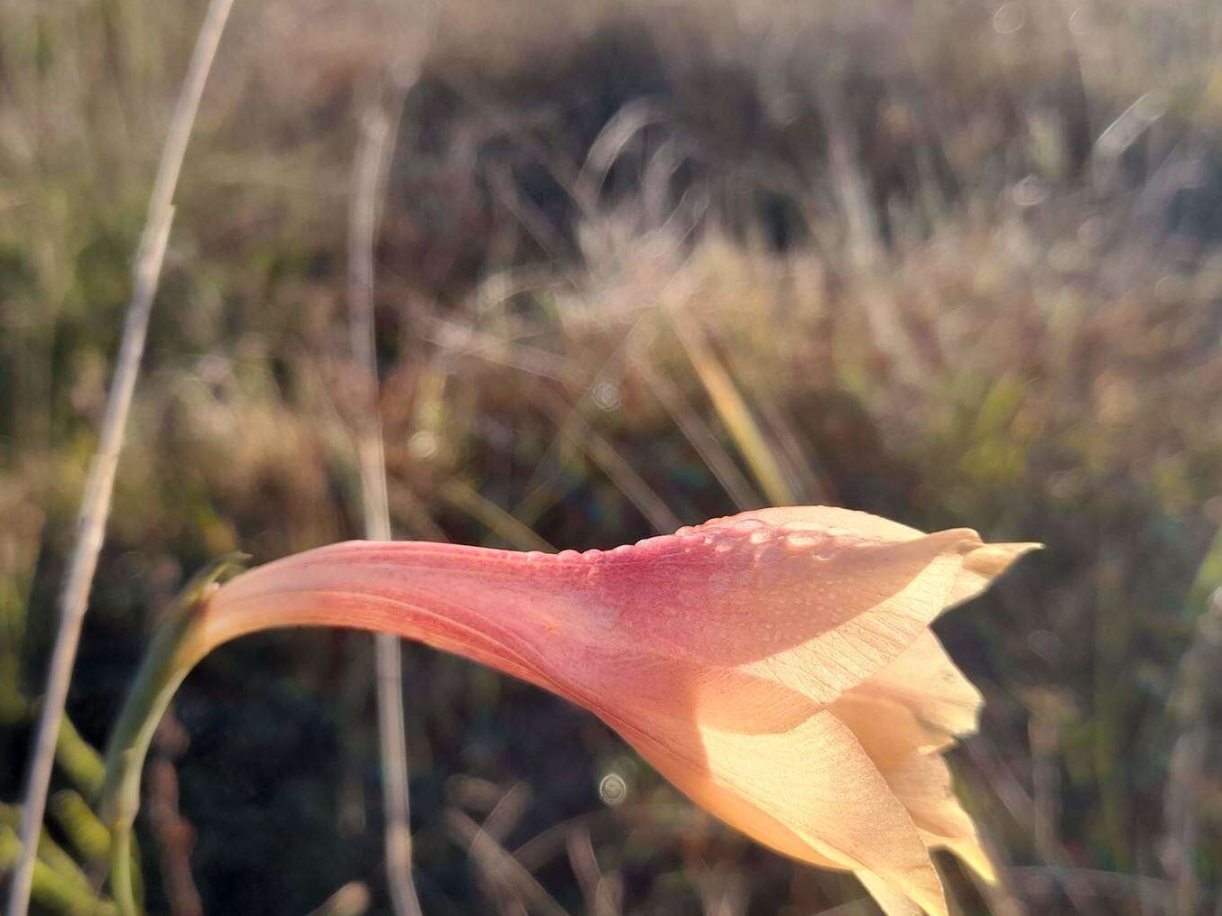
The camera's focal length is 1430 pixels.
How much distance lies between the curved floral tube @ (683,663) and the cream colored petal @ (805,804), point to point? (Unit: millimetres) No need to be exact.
Around 15 millimeters, point to point.
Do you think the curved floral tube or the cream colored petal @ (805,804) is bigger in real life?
Probably the curved floral tube.
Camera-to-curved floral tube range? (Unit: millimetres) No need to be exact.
About 119 millimeters from the camera.
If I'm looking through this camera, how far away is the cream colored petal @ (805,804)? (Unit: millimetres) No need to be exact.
The cream colored petal @ (805,804) sits about 115 millimeters away.
